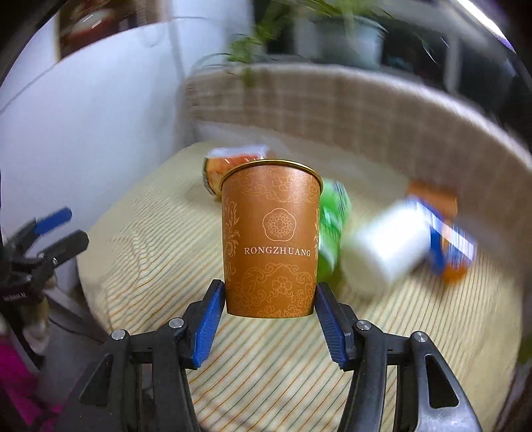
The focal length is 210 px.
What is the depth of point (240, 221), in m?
0.099
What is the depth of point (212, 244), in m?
0.274
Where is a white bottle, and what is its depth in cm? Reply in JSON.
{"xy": [379, 254], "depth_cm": 16.7}
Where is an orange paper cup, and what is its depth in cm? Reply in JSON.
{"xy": [270, 198], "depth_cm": 9.5}
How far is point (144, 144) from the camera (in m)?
0.440
